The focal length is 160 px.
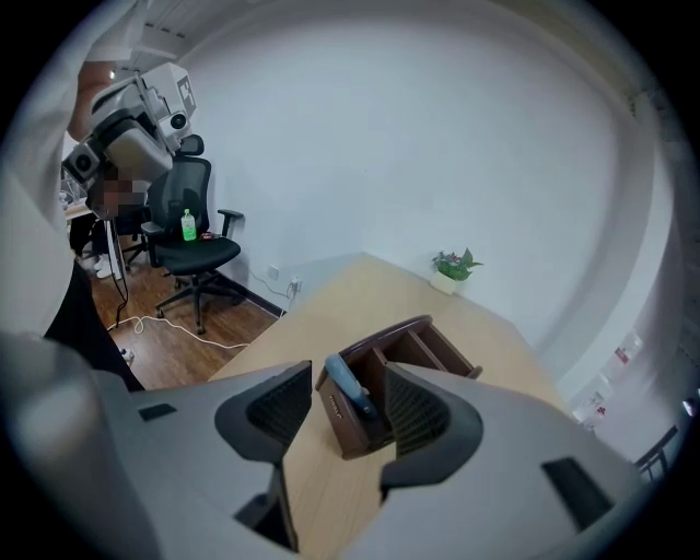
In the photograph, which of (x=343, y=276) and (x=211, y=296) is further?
(x=211, y=296)

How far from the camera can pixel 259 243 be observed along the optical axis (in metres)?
1.03

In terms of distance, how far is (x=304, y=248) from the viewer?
3.110 feet

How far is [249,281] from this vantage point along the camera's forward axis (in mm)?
1195

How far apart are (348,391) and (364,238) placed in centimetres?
75.8

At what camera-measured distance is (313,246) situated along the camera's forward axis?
926 millimetres

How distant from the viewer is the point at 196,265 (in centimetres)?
71.3

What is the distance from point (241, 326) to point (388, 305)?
115.6 centimetres

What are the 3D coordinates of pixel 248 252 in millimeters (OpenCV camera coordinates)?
(-734, -212, 1092)

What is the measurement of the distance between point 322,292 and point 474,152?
2.853 ft

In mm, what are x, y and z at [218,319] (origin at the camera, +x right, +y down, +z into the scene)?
(-1003, 298, 1056)

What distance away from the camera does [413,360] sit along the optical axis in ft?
0.58

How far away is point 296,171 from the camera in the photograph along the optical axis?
30.92 inches

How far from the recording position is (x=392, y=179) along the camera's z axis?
67.9 centimetres

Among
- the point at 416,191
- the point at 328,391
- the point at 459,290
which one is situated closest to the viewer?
the point at 328,391

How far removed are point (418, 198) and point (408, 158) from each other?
0.630 feet

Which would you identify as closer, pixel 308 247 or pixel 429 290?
pixel 429 290

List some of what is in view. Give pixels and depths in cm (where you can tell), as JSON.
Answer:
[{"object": "dark brown desk organizer", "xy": [421, 346]}, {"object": "blue utility knife", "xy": [350, 388], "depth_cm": 14.0}, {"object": "black office chair", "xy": [191, 240]}, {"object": "small potted plant", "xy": [451, 269], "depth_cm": 66.1}]
